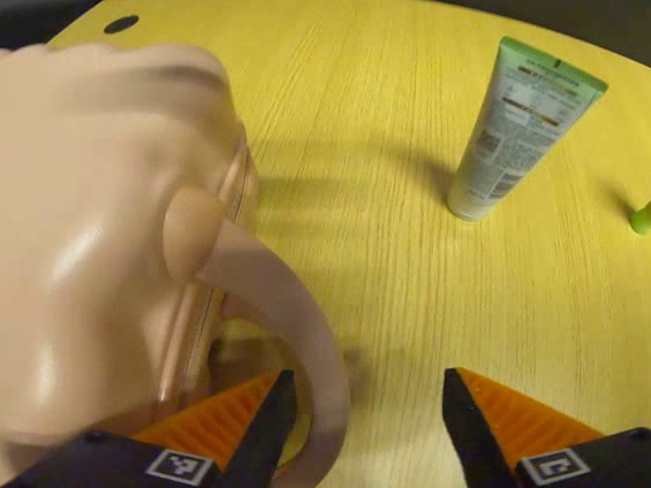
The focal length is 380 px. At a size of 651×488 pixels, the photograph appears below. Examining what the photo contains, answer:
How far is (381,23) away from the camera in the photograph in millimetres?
371

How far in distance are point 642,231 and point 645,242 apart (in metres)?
0.01

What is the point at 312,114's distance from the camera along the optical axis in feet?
1.05

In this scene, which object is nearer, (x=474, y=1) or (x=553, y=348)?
(x=553, y=348)

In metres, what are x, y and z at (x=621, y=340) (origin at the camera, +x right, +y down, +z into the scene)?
(0.252, 0.105, 0.235)

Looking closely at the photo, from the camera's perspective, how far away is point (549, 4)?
0.33 meters

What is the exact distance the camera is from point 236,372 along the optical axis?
0.24 m

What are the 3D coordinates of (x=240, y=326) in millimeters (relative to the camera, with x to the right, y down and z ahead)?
(-61, 66, 250)

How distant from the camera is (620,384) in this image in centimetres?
21.9

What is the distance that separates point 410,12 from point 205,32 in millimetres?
267

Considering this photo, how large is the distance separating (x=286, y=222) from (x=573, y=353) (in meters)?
0.26

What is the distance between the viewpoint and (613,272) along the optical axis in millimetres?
261

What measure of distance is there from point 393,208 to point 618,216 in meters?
0.24

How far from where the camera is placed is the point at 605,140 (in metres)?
0.32

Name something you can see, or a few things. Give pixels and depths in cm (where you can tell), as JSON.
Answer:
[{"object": "yellow wooden table", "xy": [554, 329], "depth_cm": 24.5}, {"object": "green-and-white skin care tube", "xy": [520, 128]}, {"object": "small pink suitcase", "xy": [36, 249]}]

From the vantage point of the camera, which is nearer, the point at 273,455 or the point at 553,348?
the point at 273,455

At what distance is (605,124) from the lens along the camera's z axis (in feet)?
1.07
